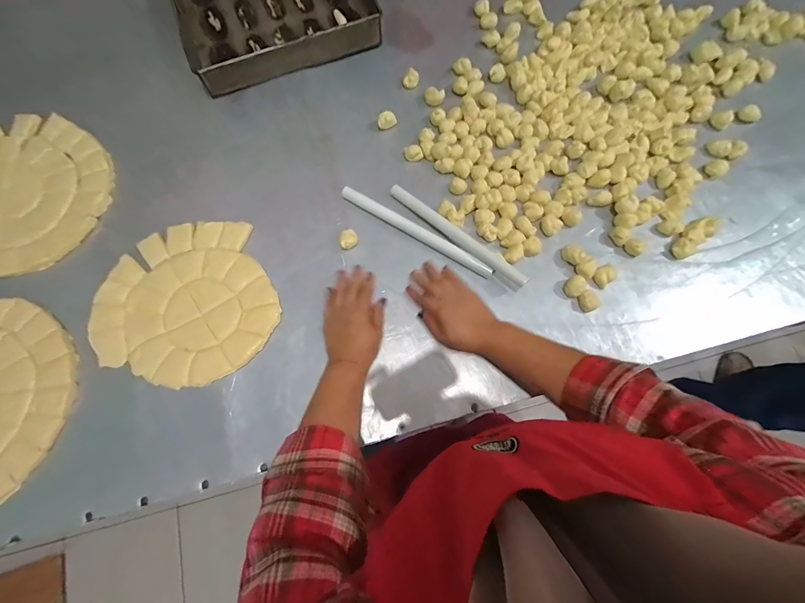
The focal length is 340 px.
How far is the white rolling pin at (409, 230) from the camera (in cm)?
55.9
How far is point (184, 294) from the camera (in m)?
0.528
